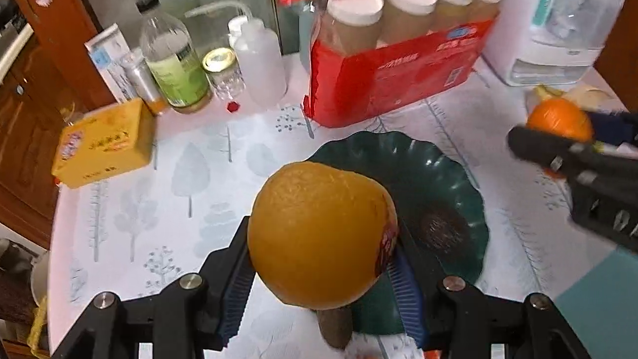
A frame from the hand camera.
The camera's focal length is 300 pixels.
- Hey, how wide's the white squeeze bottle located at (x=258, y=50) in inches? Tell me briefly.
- Just about 2.3 inches.
